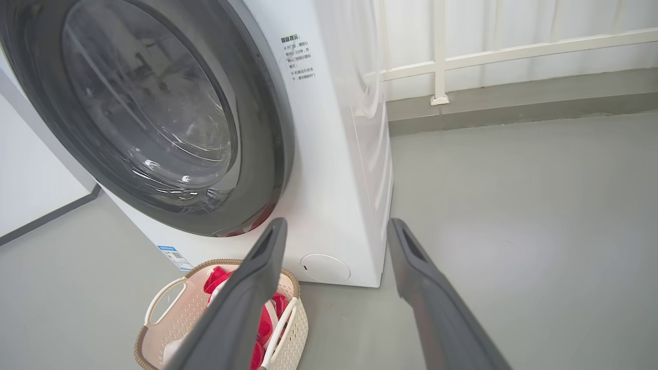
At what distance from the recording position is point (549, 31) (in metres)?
0.936

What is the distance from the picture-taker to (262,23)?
0.915 feet

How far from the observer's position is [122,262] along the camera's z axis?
3.103 ft

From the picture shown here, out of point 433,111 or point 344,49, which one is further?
point 433,111

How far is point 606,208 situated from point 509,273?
0.338m

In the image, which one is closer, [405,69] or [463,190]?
[463,190]

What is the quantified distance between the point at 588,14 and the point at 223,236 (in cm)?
146.1

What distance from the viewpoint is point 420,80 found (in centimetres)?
119.5

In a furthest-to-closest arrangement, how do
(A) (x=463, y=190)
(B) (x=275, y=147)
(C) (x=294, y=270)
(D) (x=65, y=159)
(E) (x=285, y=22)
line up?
(D) (x=65, y=159) → (A) (x=463, y=190) → (C) (x=294, y=270) → (B) (x=275, y=147) → (E) (x=285, y=22)

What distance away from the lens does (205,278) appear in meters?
0.590

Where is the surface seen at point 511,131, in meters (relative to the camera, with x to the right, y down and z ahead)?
(0.718, -0.288, 0.975)

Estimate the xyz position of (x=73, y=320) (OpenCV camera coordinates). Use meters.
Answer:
(-0.816, 0.372, 0.771)

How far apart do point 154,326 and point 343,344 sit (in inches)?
15.05

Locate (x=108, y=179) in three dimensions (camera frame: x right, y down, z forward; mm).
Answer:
(-454, -54, 511)

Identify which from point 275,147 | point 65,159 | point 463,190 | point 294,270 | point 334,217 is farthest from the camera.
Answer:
point 65,159

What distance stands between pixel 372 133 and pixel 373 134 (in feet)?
0.082

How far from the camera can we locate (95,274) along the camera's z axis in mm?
932

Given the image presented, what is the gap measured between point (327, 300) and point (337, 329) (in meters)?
0.075

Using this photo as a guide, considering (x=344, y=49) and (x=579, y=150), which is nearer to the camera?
(x=344, y=49)

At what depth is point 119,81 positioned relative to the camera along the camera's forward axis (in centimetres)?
41.2

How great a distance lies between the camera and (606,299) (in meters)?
0.446

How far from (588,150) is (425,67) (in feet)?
2.198

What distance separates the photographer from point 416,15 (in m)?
1.028
